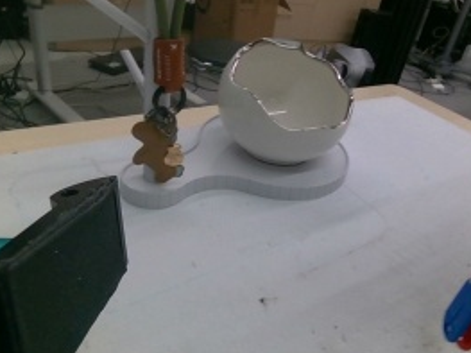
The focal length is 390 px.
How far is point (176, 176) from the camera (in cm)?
33.1
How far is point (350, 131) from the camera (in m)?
0.531
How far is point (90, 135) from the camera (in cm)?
43.1
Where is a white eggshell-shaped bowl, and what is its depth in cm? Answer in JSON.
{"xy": [285, 95], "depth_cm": 44.2}
